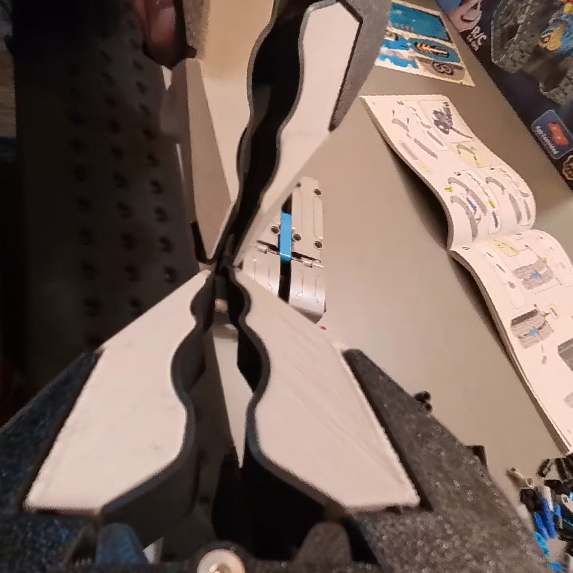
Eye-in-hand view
Question: Which lies at the greater depth: the point at column 516, row 263 or the point at column 324, row 77?
Answer: Of the two, the point at column 516, row 263 and the point at column 324, row 77, the farther is the point at column 516, row 263.

Question: Which lies at the greater depth: the point at column 543, row 319 or the point at column 121, row 435?
Answer: Of the two, the point at column 543, row 319 and the point at column 121, row 435, the farther is the point at column 543, row 319.

Question: Which lies at the greater depth: the point at column 129, row 346 or the point at column 110, row 139?
Answer: Of the two, the point at column 129, row 346 and the point at column 110, row 139, the farther is the point at column 110, row 139.

